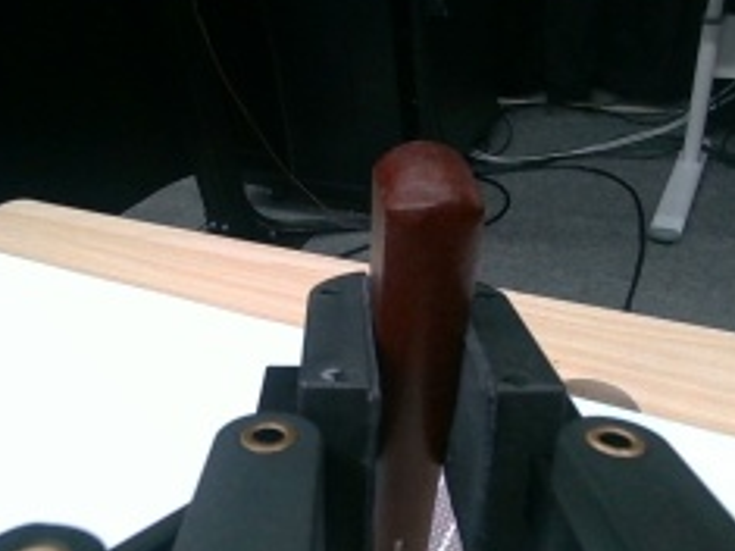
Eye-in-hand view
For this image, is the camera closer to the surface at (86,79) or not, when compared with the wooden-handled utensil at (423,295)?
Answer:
no
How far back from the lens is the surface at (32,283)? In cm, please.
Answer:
45.8
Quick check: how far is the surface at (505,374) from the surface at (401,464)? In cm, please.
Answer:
2.5
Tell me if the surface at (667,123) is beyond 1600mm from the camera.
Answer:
yes
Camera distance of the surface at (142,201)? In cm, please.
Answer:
162.9
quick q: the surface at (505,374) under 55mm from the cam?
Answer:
no
